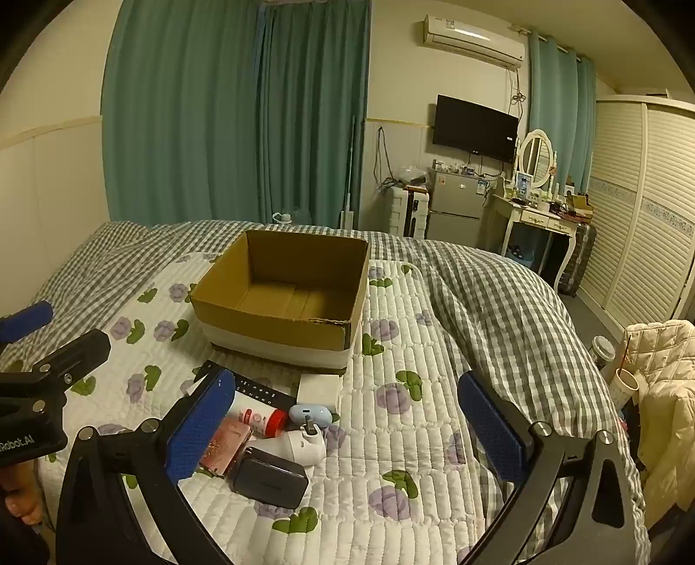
Measure how far the surface at column 281, row 171 and the surface at column 213, row 202 are from each other. Tell me briefly.
Answer:
Straight line: 0.85 m.
Please tell me the depth of the surface at column 416, row 68 as seen from the camera. Answer in a sentence.
Answer:
The surface at column 416, row 68 sits about 1.57 m away.
The surface at column 305, row 495 further away than the surface at column 190, row 189?
Answer:
no
Give an estimate of the distance between the surface at column 416, row 68 and the surface at column 305, row 495. Answer in a sentence.
Answer:
I'd say 2.53 m.
